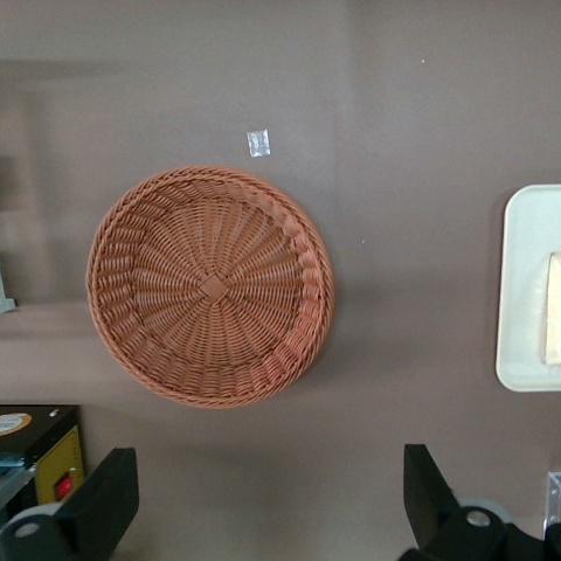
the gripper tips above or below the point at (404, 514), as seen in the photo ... above
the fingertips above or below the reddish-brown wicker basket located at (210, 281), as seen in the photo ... below
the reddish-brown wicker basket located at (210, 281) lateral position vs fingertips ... left by 101 millimetres
